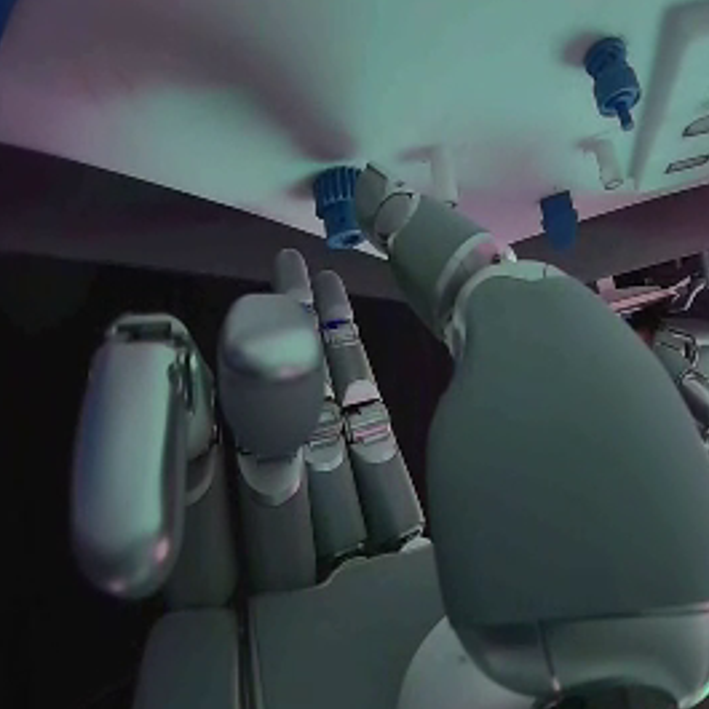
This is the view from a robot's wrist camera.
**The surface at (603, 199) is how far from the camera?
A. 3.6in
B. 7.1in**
B

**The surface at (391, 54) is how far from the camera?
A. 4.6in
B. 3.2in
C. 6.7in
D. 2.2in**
B

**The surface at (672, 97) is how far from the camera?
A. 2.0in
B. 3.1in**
B

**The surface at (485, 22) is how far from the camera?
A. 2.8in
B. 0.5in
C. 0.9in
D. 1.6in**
A

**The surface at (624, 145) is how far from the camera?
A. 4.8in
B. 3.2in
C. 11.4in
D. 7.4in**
A

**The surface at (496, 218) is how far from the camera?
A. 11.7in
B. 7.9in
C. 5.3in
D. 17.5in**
B

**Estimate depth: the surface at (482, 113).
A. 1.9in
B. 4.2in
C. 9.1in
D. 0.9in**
B

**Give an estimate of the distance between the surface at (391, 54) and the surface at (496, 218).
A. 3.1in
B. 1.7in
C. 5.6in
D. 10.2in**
C

